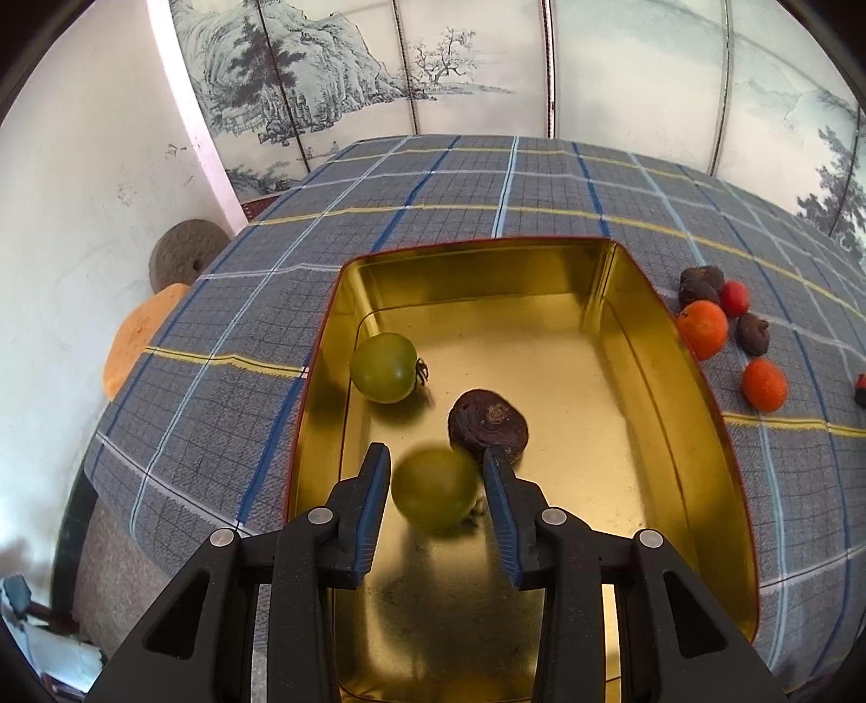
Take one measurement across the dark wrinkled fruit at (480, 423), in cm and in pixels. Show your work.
Physical size ≈ 3.6 cm
Edges: (454, 404), (520, 453)
Size in pixels = √((520 - 454)² + (453 - 404)²) = 82 px
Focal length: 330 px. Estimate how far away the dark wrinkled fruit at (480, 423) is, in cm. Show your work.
Depth = focal length × physical size / size in pixels = 330 × 3.6 / 82 = 14.5 cm
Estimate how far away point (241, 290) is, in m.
0.28
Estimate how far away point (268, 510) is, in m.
0.15
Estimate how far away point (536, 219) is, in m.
0.28
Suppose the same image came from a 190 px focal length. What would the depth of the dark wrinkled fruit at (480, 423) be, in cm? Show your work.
Depth = focal length × physical size / size in pixels = 190 × 3.6 / 82 = 8.3 cm
